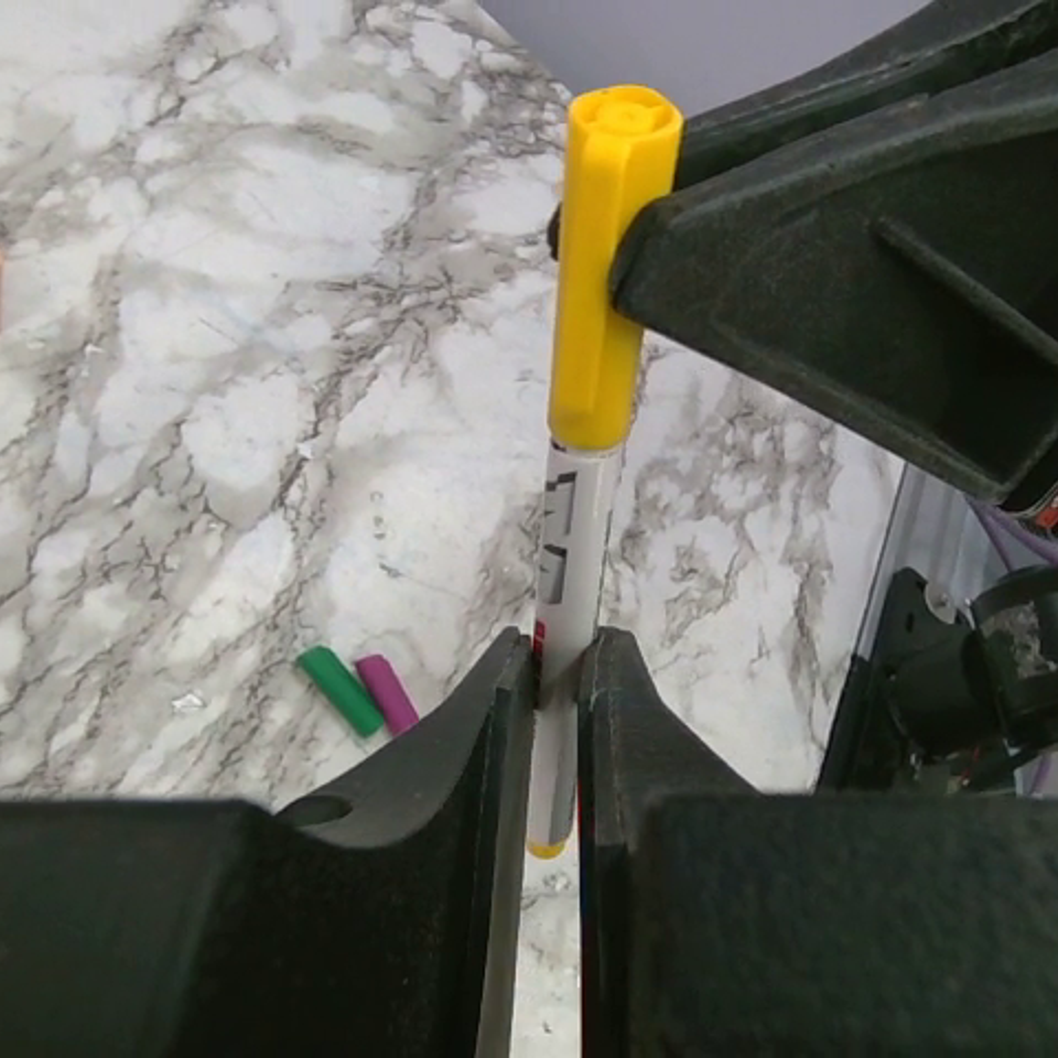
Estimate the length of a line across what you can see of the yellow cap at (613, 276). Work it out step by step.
Physical size ≈ 4.2 cm
Endpoints: (601, 448), (628, 87)
Size in pixels = √((628 − 601)² + (448 − 87)²) = 362 px
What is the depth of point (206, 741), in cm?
31.1
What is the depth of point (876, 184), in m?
0.105
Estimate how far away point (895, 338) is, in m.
0.122
